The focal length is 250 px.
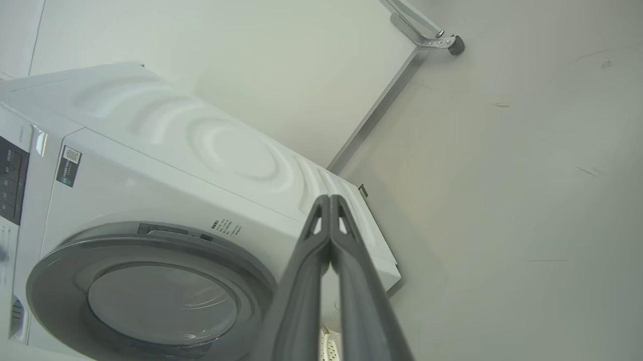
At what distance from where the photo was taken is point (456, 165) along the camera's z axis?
0.65 meters

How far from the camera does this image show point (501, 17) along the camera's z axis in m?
0.73

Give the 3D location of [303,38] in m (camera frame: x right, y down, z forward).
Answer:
(-0.064, -0.584, 0.883)

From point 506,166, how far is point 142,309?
0.88m

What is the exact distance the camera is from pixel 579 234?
0.38 m

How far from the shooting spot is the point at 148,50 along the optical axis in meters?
0.83

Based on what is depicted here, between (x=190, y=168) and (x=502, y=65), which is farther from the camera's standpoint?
(x=502, y=65)

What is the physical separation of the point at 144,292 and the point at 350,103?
93.1cm

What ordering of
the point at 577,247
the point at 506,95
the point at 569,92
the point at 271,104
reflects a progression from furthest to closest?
the point at 271,104
the point at 506,95
the point at 569,92
the point at 577,247

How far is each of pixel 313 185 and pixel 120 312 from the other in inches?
22.57

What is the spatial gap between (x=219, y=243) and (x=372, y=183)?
65.4cm

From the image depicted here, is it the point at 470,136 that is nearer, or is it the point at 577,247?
the point at 577,247

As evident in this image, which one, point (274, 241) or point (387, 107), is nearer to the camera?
point (274, 241)

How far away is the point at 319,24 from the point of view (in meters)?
0.87

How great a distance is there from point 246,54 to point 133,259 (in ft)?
2.56

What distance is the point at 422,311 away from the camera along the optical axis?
0.55 metres

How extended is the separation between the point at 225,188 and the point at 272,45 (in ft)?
2.22

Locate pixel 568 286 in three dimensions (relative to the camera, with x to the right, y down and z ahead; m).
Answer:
(0.384, 0.136, 0.361)

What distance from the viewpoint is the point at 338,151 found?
3.624 ft

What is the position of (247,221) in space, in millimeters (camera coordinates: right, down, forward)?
(-133, 41, 439)

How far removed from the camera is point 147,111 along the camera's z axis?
1.662 ft

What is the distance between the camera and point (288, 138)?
104.2 cm

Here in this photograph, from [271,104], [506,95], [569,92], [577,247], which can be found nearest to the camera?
[577,247]
